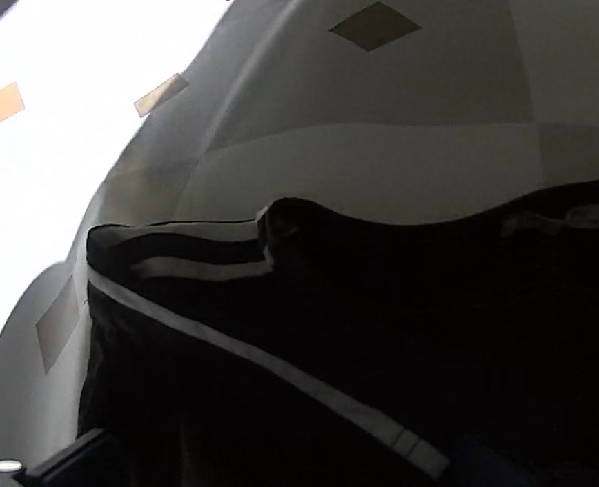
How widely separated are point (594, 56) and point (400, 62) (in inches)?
4.30

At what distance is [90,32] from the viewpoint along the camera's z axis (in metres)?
0.42

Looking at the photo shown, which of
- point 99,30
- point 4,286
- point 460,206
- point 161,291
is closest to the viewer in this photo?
point 161,291

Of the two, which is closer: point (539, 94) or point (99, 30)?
point (539, 94)

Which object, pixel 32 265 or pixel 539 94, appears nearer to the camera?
pixel 539 94

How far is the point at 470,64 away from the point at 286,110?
9.8cm

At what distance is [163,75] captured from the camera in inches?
14.71

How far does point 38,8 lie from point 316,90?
14.94 inches

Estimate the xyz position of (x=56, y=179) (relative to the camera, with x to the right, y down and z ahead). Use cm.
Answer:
(-16.3, -4.7, 32.1)

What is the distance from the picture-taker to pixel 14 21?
0.44 metres

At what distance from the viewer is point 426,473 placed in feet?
0.39

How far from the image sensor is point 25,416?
234 millimetres

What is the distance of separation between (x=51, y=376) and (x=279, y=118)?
0.18 m

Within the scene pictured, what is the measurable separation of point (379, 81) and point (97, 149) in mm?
194

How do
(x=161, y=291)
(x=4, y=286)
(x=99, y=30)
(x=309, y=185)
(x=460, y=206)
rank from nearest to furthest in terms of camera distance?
(x=161, y=291) < (x=460, y=206) < (x=309, y=185) < (x=4, y=286) < (x=99, y=30)

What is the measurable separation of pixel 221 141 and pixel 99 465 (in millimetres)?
187

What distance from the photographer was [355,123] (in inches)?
9.21

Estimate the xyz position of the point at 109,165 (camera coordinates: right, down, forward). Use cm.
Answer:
(-12.2, -5.3, 31.6)

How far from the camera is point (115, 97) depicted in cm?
36.5

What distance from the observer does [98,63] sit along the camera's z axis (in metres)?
0.39

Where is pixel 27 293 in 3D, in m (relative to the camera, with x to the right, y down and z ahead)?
(-0.162, 0.026, 0.276)

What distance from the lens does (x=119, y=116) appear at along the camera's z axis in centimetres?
34.9

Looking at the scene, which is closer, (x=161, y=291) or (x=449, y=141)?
(x=161, y=291)
